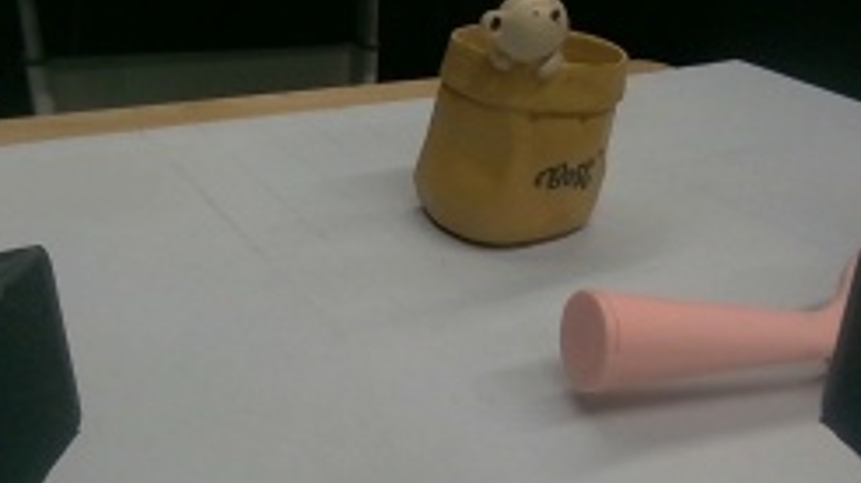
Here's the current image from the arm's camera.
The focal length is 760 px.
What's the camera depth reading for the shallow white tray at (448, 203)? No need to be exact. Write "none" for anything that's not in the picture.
none
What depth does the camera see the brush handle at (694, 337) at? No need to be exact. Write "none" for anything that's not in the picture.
223 millimetres
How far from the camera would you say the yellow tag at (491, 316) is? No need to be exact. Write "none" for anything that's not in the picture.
none
